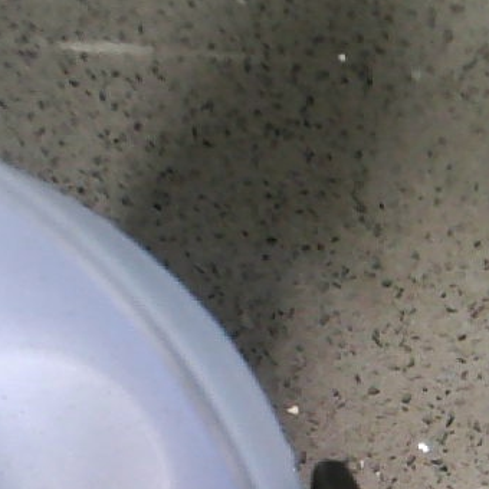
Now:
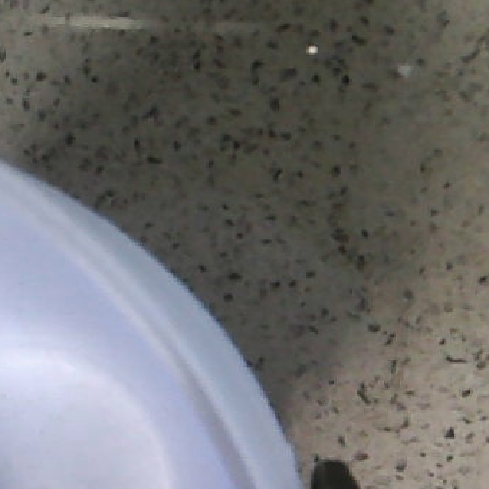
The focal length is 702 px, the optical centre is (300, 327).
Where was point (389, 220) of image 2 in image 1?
[401, 195]
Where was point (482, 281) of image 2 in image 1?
[476, 245]
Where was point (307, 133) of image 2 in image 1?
[335, 123]
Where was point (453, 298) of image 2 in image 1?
[453, 259]
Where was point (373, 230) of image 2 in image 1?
[388, 203]
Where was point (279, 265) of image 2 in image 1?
[310, 230]
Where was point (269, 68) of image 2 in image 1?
[306, 71]
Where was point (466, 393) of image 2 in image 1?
[462, 337]
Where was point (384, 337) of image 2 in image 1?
[395, 291]
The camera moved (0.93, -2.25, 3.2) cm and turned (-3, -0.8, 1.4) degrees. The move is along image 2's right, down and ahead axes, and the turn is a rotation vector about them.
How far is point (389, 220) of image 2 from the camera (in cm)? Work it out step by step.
In image 1: (401, 195)
Lens distortion: small
Corrected for the turn = (401, 195) rotated by (3, 0.8, -1.4) degrees = (408, 154)
Disparity in y = 154 - 220 = -66 px
Pixels from centre = 154 - 327 = -173 px
Depth = (focal length * move down - pixels from centre * move ahead) / disparity = (702 * (-2.25) - (-173) * 3.2) / (-66) = (-1579.5 - (-553.6)) / (-66) = -1025.9 / (-66) = 15.5 cm
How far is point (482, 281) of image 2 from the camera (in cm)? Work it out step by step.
In image 1: (476, 245)
Lens distortion: small
Corrected for the turn = (476, 245) rotated by (3, 0.8, -1.4) degrees = (485, 203)
Disparity in y = 203 - 281 = -78 px
Pixels from centre = 203 - 327 = -124 px
Depth = (focal length * move down - pixels from centre * move ahead) / disparity = (702 * (-2.25) - (-124) * 3.2) / (-78) = (-1579.5 - (-396.8)) / (-78) = -1182.7 / (-78) = 15.2 cm
